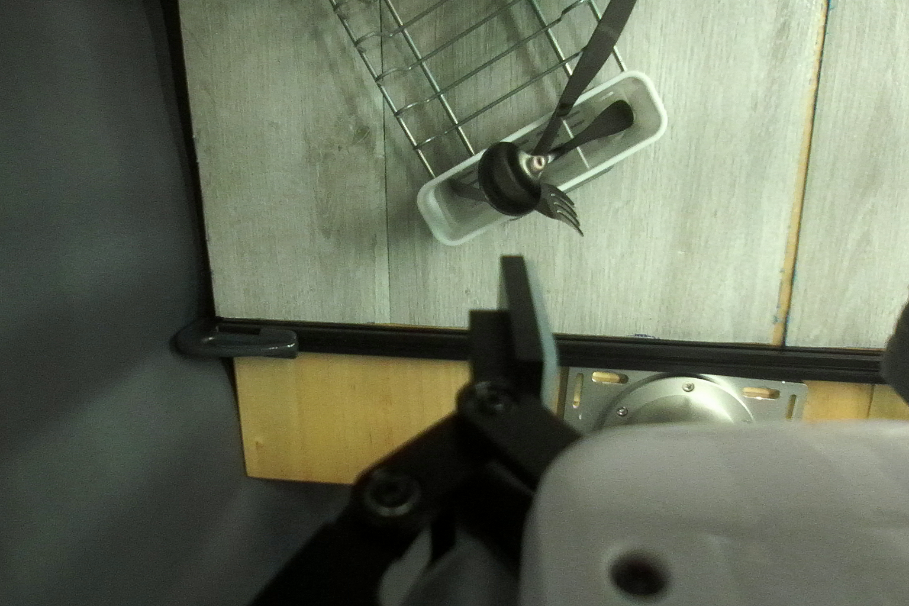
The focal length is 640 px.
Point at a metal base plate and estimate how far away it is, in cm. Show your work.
Pixel: (592, 398)
Edges: (565, 398), (803, 408)
Size in the image = √((803 - 565)² + (408 - 398)²) = 238 px
True size ≈ 18.8 cm
Distance = focal length · true size / size in the image = 640 · 18.8 / 238 = 50.6 cm
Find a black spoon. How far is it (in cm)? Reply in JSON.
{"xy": [508, 179], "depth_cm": 34.7}
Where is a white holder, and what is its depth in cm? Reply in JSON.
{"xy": [445, 218], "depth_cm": 42.6}
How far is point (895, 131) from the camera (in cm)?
44.7
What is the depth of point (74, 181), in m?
0.43
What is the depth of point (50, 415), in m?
0.40
